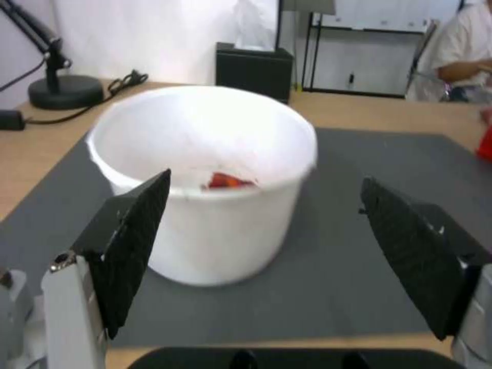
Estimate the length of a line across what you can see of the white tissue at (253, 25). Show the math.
Physical size ≈ 9.8 cm
Edges: (238, 25), (277, 25)
Apparent size = 277 - 238 = 39 px
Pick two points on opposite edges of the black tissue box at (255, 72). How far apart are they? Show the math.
Physical size ≈ 19.3 cm
Edges: (216, 69), (291, 76)
Apparent size = sqrt((291 - 216)^2 + (76 - 69)^2) = 75 px
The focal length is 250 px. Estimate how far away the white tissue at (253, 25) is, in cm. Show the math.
Distance = focal length * physical size / apparent size = 250 * 9.8 / 39 = 62.8 cm
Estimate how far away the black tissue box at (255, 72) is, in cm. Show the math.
Distance = focal length * physical size / apparent size = 250 * 19.3 / 75 = 64.3 cm
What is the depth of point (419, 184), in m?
0.406
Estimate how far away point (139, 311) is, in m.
0.213
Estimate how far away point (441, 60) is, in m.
1.819
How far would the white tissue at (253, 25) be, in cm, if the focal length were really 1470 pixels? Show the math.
Distance = focal length * physical size / apparent size = 1470 * 9.8 / 39 = 369.4 cm
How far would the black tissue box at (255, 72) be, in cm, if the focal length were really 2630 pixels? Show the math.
Distance = focal length * physical size / apparent size = 2630 * 19.3 / 75 = 676.8 cm
